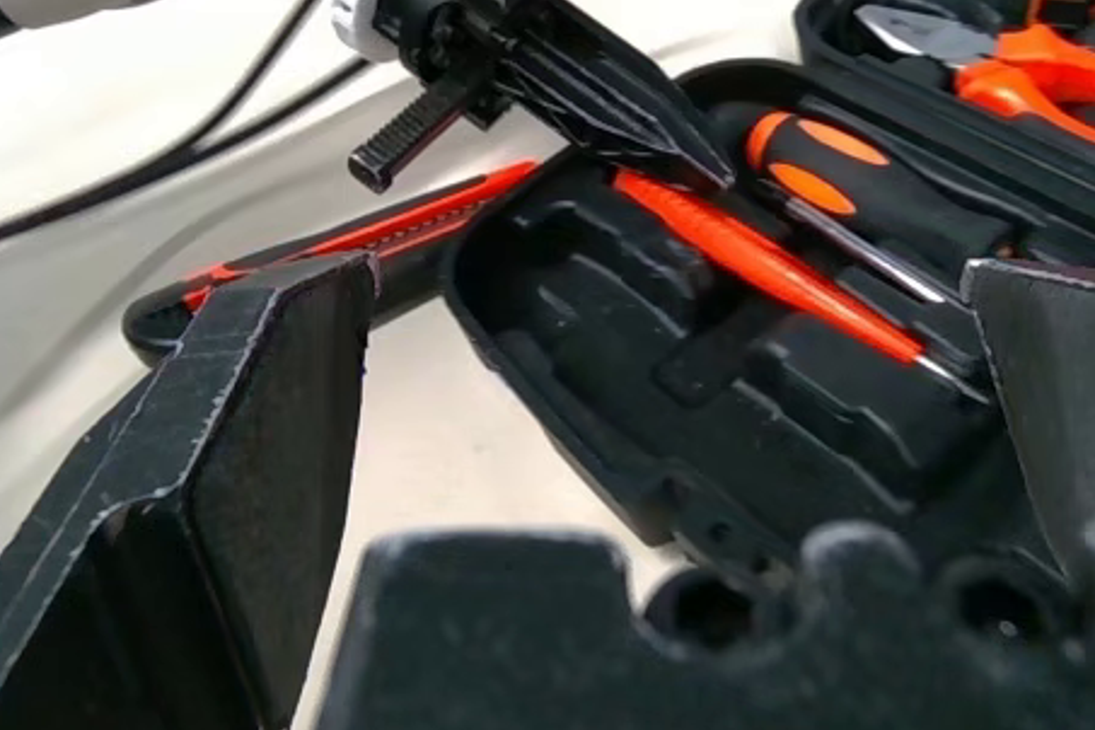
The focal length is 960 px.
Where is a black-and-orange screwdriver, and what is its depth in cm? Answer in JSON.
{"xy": [726, 238], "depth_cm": 25.7}
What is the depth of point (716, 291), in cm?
25.6
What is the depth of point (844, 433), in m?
0.216
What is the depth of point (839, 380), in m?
0.223
